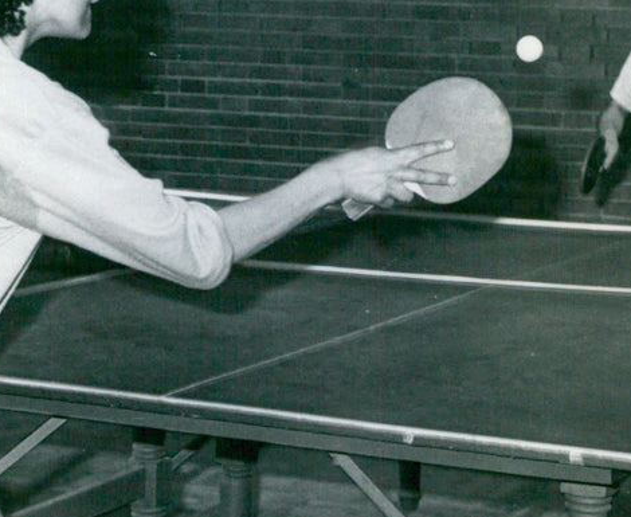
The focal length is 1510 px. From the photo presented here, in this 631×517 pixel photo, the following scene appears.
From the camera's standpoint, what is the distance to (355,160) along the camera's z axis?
234 centimetres

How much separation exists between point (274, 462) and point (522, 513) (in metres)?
0.98

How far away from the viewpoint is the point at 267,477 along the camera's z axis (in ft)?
17.1

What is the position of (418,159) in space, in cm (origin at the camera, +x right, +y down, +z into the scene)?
(16, -16, 241)

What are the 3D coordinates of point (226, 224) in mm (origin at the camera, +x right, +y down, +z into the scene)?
(-131, -49, 2224)

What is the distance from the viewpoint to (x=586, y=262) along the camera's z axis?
4.16 metres

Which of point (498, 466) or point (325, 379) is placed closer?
point (498, 466)

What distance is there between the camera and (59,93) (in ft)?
6.79

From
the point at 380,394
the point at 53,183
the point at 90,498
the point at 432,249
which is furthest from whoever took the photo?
the point at 432,249

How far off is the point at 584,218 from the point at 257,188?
5.69 feet

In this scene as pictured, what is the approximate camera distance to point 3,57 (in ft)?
6.83

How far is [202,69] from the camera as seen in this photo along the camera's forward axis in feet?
26.2

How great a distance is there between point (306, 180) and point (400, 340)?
2.98 feet

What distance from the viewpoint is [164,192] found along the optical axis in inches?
85.4

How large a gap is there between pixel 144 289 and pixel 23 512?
2.85 feet

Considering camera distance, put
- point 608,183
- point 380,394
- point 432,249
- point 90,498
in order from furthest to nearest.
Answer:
point 608,183, point 432,249, point 90,498, point 380,394

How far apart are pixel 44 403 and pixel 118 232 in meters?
0.74

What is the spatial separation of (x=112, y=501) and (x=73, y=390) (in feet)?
2.32

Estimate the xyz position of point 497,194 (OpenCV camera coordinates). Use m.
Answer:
(0.89, -0.32, 7.43)

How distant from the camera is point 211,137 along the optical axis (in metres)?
8.02

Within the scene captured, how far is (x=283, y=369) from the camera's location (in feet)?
9.38

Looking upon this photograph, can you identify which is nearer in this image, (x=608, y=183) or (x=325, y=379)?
(x=325, y=379)

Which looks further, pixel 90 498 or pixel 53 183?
pixel 90 498
